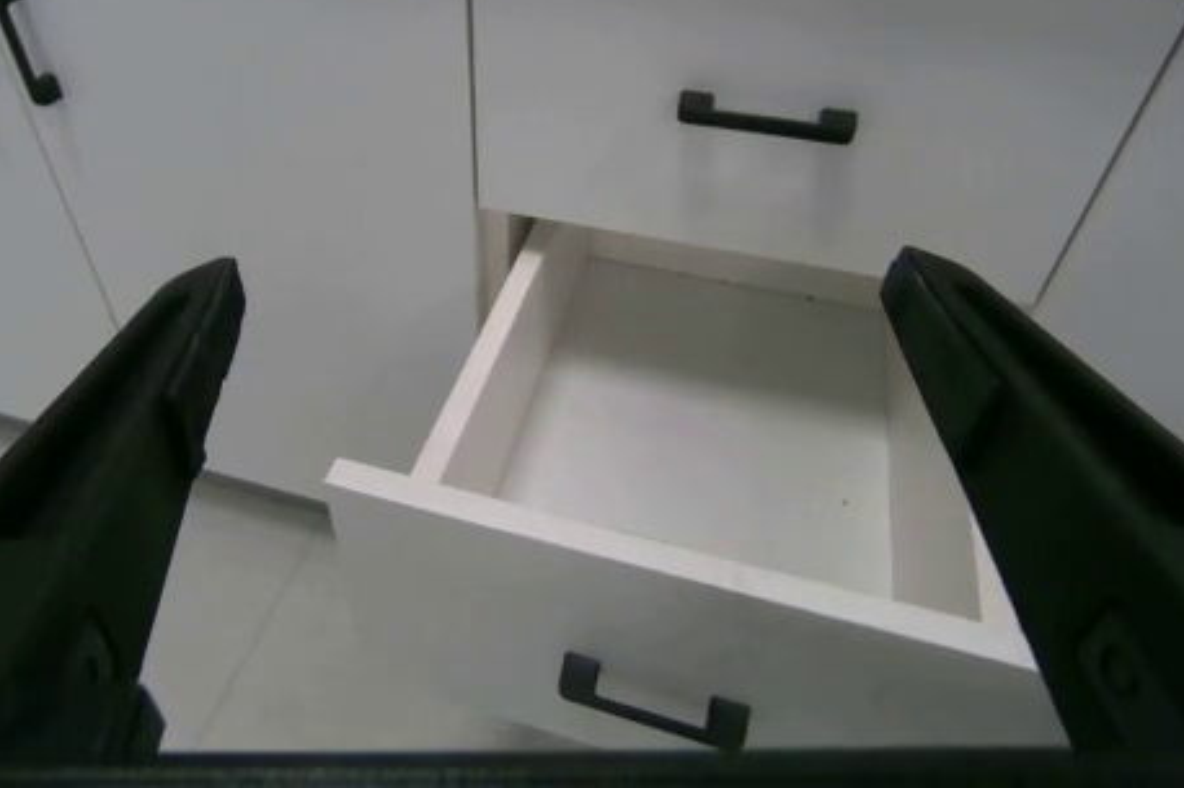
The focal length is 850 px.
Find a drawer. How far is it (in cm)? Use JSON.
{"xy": [986, 42], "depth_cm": 45.1}
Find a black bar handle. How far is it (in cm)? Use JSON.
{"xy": [582, 670], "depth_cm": 45.6}
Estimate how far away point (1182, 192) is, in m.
0.47
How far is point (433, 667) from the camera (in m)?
0.51
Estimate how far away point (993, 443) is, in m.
0.11
